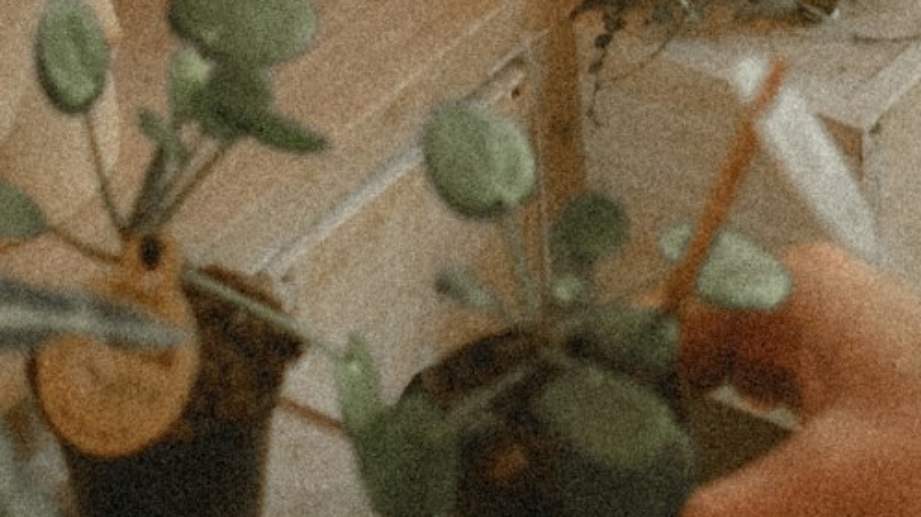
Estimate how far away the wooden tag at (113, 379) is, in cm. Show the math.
Edge pixels: (126, 241), (125, 456)
Physical size ≈ 7.4 cm
Size in pixels = sqrt((126 - 125)^2 + (456 - 241)^2) = 215 px
Focal length ≈ 2920 px
Distance from the camera = focal length * physical size / size in pixels = 2920 * 7.4 / 215 = 100.5 cm
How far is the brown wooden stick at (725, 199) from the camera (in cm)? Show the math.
Edge pixels: (784, 65), (665, 314)
Physical size ≈ 9.1 cm
Size in pixels = sqrt((784 - 665)^2 + (314 - 65)^2) = 276 px
Distance from the camera = focal length * physical size / size in pixels = 2920 * 9.1 / 276 = 96.3 cm
